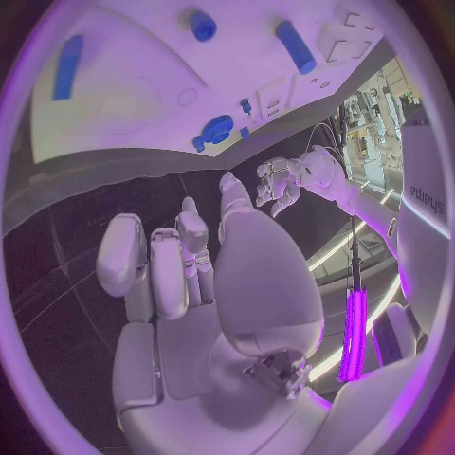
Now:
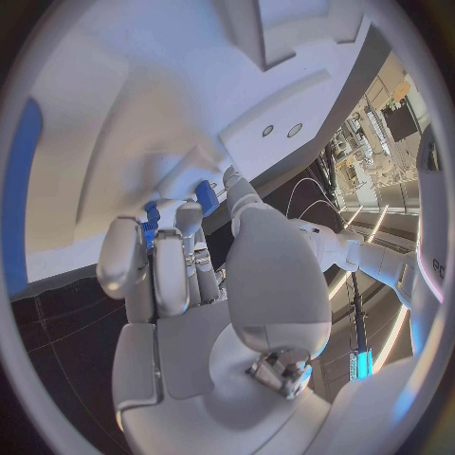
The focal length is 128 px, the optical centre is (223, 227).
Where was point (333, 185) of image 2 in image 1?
[344, 143]
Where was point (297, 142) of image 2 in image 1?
[323, 93]
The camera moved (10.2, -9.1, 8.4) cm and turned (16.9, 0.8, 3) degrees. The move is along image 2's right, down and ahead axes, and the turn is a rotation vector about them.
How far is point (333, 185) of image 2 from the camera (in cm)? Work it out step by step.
Match in image 1: (344, 143)
Lens distortion: too large to triangulate
Estimated depth ≈ 50.1 cm
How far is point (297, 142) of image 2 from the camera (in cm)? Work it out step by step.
Match in image 1: (323, 93)
Lens distortion: too large to triangulate
Estimated depth ≈ 15.9 cm
